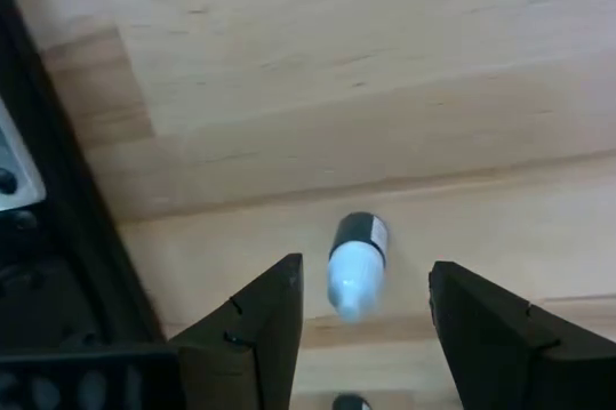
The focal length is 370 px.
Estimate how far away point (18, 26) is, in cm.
12.7
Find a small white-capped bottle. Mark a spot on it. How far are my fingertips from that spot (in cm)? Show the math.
Where the fingertips would meet: pixel (371, 272), depth ≈ 11.0 cm
Small white-capped bottle: pixel (358, 257), depth ≈ 11.3 cm
Ahead = object depth - fingertip depth = 11.3 - 11.0 = 0.3 cm
Right of the fingertips ≈ -0.4 cm
Down from the fingertips ≈ -0.4 cm
Distance = √(ahead² + right² + down²) = √(0.3² + (-0.4)² + (-0.4)²) = 0.6 cm
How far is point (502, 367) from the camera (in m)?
0.069
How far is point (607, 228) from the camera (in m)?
0.130
